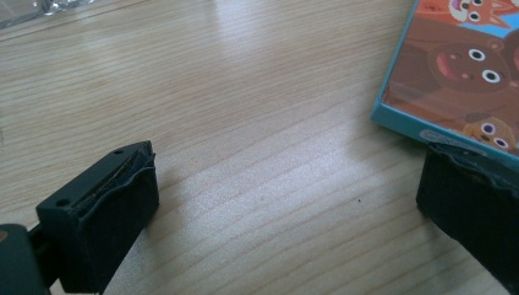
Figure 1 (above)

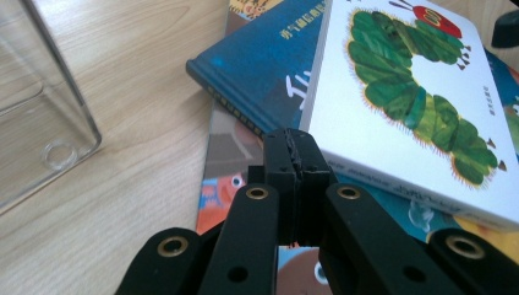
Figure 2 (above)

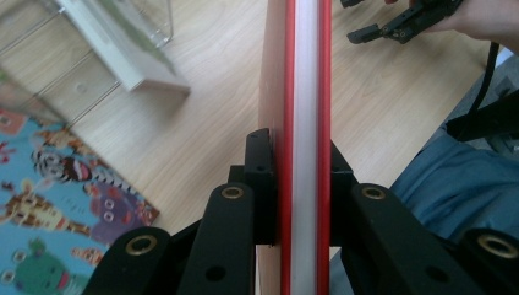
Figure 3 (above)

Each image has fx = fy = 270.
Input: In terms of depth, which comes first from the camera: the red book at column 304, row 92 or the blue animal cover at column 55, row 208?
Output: red book
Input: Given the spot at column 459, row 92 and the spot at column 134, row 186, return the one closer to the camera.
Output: spot at column 134, row 186
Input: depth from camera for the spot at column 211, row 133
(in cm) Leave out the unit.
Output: 33.4
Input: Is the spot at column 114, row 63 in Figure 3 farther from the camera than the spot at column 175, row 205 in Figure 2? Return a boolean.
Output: true
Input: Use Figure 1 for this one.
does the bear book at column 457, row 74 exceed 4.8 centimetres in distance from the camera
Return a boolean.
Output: true
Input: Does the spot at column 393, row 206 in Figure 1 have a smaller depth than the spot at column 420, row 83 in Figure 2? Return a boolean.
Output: true
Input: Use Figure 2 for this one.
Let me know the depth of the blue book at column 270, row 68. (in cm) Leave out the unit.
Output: 15.7
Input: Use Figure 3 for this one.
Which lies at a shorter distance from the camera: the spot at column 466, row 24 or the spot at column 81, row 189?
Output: spot at column 81, row 189
